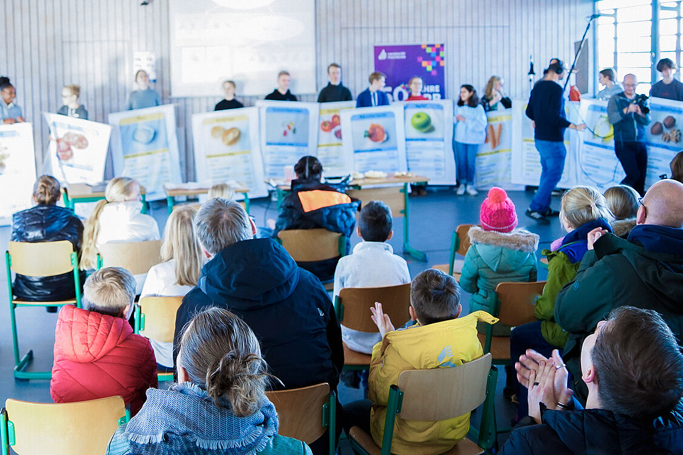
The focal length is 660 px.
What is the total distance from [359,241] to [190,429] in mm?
5605

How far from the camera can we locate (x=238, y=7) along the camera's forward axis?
9.37 metres

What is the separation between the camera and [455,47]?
33.2ft

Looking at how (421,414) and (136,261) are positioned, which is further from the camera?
(136,261)

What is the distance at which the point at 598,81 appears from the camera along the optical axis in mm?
10117

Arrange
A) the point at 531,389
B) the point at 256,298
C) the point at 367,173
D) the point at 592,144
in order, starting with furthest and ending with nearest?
the point at 592,144
the point at 367,173
the point at 256,298
the point at 531,389

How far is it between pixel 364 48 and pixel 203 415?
919 cm

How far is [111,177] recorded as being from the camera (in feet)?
30.2

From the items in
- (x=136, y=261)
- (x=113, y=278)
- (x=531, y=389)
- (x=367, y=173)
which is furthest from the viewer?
(x=367, y=173)

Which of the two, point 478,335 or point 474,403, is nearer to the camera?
point 474,403

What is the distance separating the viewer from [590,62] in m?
10.1

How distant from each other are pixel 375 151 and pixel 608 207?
5718 mm

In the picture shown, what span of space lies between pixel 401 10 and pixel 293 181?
6.03 metres

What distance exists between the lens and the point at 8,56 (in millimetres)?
9047

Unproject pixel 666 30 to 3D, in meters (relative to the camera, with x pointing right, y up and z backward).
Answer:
(4.16, 2.53, -8.50)

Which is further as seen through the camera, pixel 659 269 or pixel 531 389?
pixel 659 269

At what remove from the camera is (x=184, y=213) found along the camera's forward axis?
3.29m

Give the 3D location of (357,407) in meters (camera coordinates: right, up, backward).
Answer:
(0.06, -0.71, -2.61)

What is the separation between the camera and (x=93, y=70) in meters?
9.27

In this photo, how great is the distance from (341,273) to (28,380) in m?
1.93

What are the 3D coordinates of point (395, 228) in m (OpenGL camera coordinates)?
(0.62, -0.01, -7.54)

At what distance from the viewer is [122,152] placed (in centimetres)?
876

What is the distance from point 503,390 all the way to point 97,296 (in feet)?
6.90
